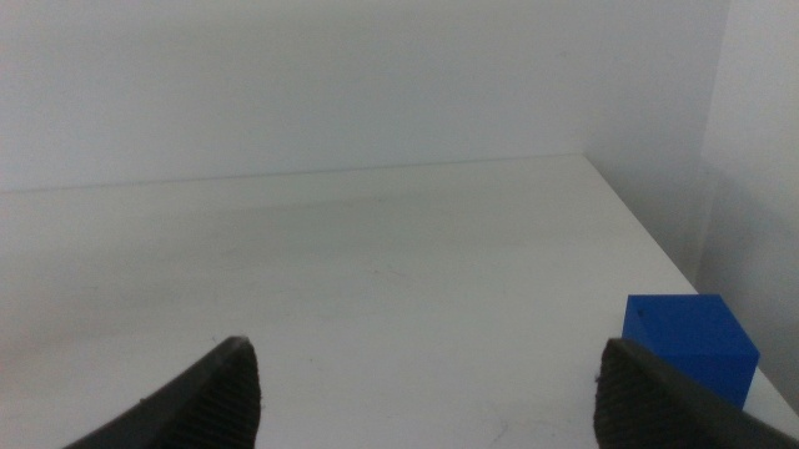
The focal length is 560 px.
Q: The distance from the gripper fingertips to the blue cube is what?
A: 8 inches
